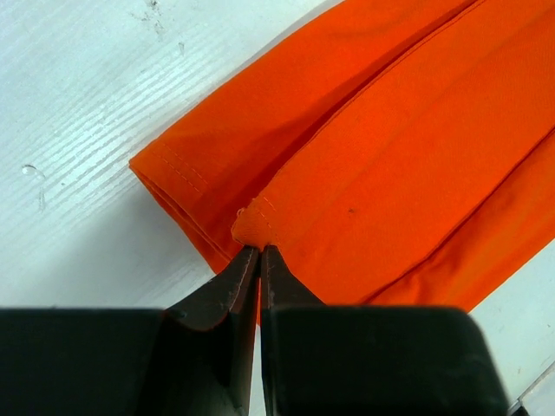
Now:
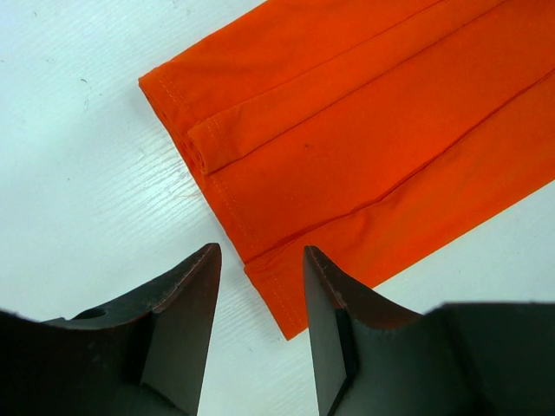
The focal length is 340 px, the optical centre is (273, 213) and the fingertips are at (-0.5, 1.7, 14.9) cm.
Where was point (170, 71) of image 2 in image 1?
[176, 144]
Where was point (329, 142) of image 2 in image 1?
[375, 203]
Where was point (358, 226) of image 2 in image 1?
[413, 294]
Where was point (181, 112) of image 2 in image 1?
[204, 199]
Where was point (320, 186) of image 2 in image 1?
[367, 255]
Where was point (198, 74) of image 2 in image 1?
[215, 144]
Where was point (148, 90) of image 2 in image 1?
[148, 176]
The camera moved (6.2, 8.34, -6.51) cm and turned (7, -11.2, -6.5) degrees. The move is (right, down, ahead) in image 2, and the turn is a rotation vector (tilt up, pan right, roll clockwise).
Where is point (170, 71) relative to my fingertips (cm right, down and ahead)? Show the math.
Match in image 1: (176, 144)
Lens distortion: small
Corrected for the turn = (176, 144) rotated by (-7, 11.2, 6.5) degrees = (252, 182)
Shift in y = 182 - 71 = 111 px
Pixels from centre = 182 - 213 = -31 px
Depth = (focal length * move down - pixels from centre * move ahead) / shift = (340 * 8.34 - (-31) * (-6.51)) / 111 = (2835.6 - 201.81) / 111 = 2633.79 / 111 = 23.7 cm
Right of the camera = (x - centre x) * depth / focal length = (170 - 273) * 23.7 / 340 = -7.2 cm
Down from the camera = (y - centre y) * depth / focal length = (71 - 213) * 23.7 / 340 = -9.9 cm
From the fingertips = (right, down, depth) - fingertips = (-7.2, -9.9, 23.7) - (-0.5, 1.7, 14.9) = (-6.7, -11.6, 8.8) cm
If I closed now, would that point be between the fingertips? no
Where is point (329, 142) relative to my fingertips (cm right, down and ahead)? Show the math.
Match in image 1: (375, 203)
Lens distortion: small
Corrected for the turn = (375, 203) rotated by (-7, 11.2, 6.5) degrees = (452, 262)
Shift in x = 452 - 329 = 123 px
Pixels from centre = 452 - 273 = 179 px
Depth = (focal length * move right - pixels from centre * move ahead) / shift = (340 * 6.2 - 179 * (-6.51)) / 123 = (2108 - (-1165.29)) / 123 = 3273.29 / 123 = 26.6 cm
Right of the camera = (x - centre x) * depth / focal length = (329 - 273) * 26.6 / 340 = 4.4 cm
Down from the camera = (y - centre y) * depth / focal length = (142 - 213) * 26.6 / 340 = -5.6 cm
From the fingertips = (right, down, depth) - fingertips = (4.4, -5.6, 26.6) - (-0.5, 1.7, 14.9) = (4.9, -7.3, 11.7) cm
If I closed now, would that point be between the fingertips? no
